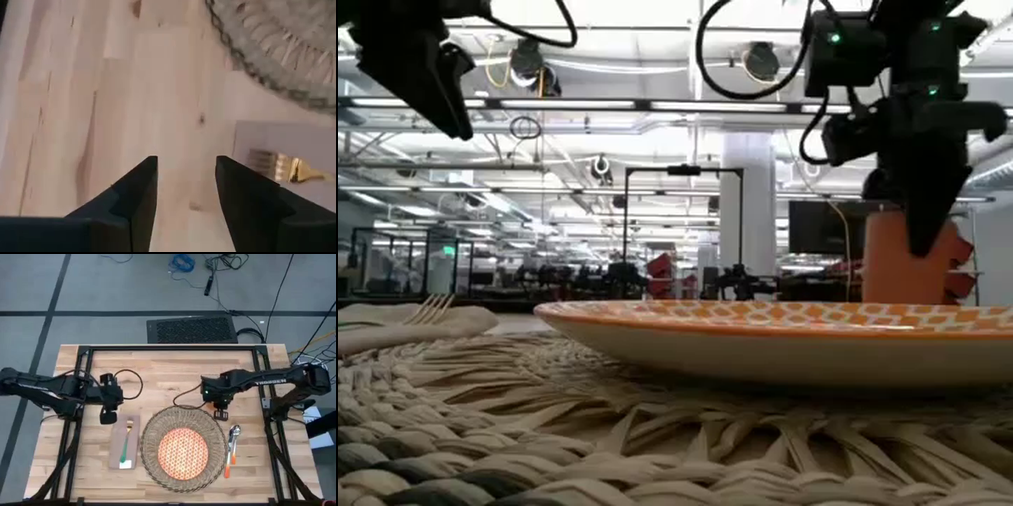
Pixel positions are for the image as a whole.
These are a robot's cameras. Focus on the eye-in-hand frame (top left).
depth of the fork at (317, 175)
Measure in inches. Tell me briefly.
In camera coordinates, the fork at (317, 175) has a depth of 9.5 in.
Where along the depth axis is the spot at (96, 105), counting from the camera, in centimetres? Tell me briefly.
From the viewpoint of this photo, the spot at (96, 105) is 31.8 cm away.
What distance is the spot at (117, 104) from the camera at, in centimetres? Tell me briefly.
In this image, the depth of the spot at (117, 104) is roughly 31.1 cm.
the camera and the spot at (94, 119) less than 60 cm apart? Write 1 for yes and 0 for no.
1
